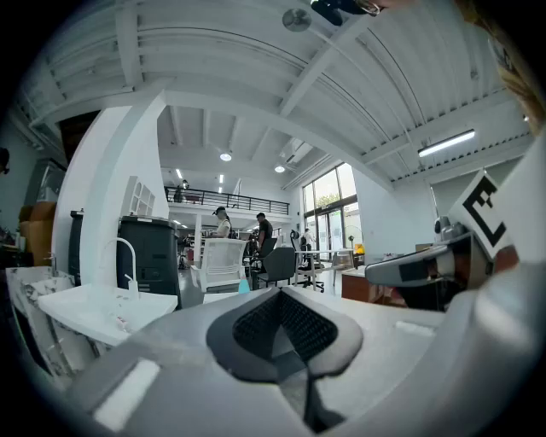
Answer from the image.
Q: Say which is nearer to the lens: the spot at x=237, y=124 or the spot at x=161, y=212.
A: the spot at x=161, y=212
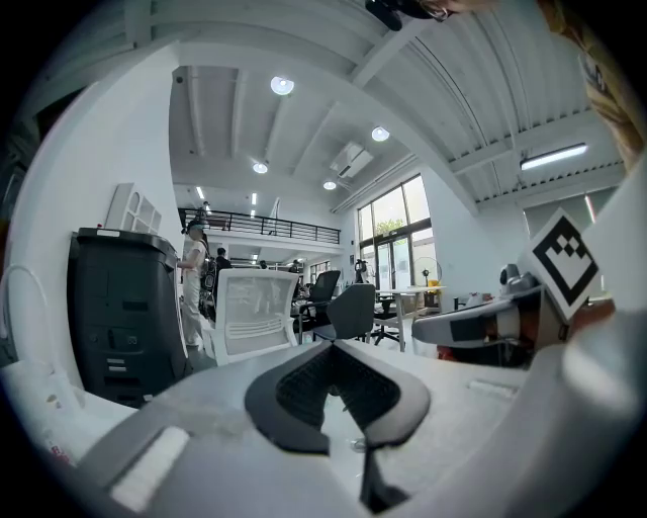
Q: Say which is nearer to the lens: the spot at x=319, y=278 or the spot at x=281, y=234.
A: the spot at x=319, y=278
